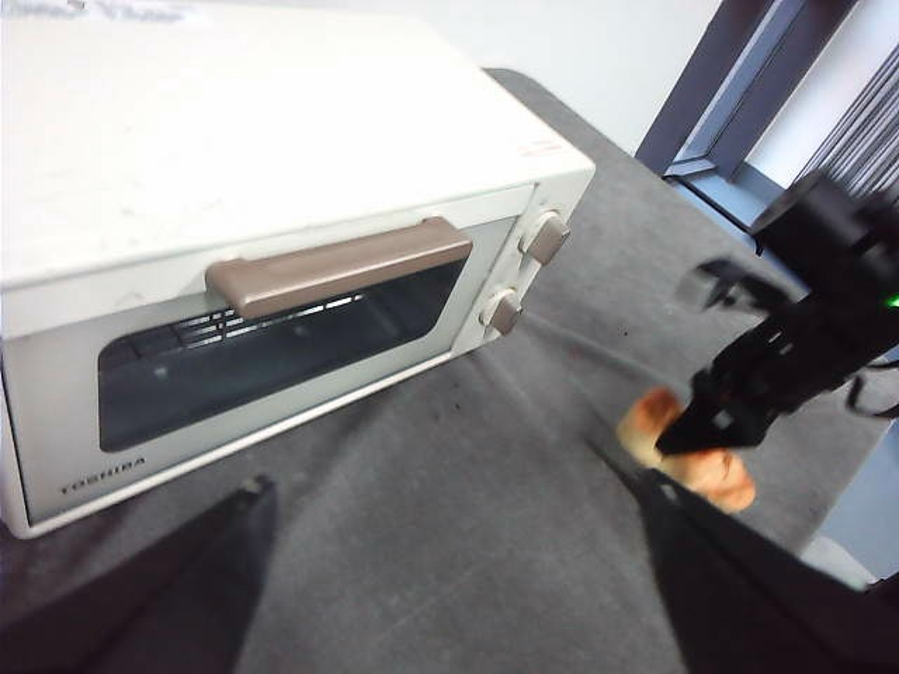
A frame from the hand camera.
**In order to align with the bread at x=712, y=476, should the arm translate left or right?**
right

**How far sideways must you move the gripper to be aligned with the oven at x=266, y=209? Use cm.**
8.4 left

**Distance the end effector must still advance to draw level with the bread at x=712, y=476? Use cm. Just the number.**
30.3

**What depth does the camera see the oven at x=266, y=209 at? Use cm. Just the number.**
27.3

